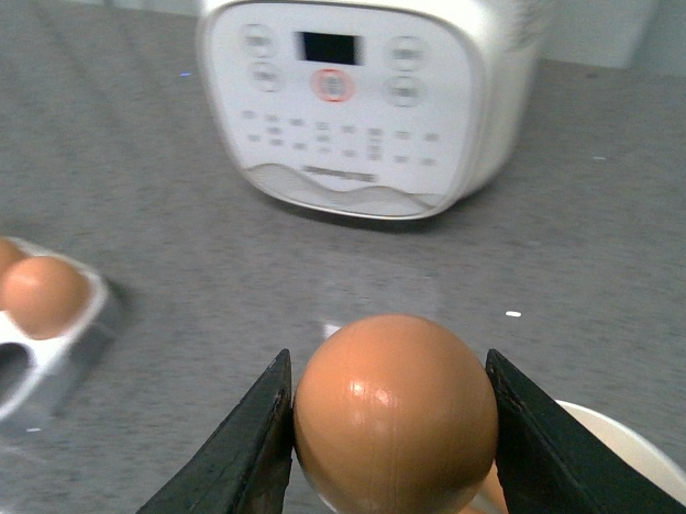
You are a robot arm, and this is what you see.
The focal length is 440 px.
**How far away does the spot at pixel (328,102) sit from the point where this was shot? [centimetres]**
Roughly 22.1 cm.

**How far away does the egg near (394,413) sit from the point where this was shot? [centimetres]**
Roughly 7.3 cm.

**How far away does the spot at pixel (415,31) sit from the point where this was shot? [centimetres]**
Roughly 18.4 cm.

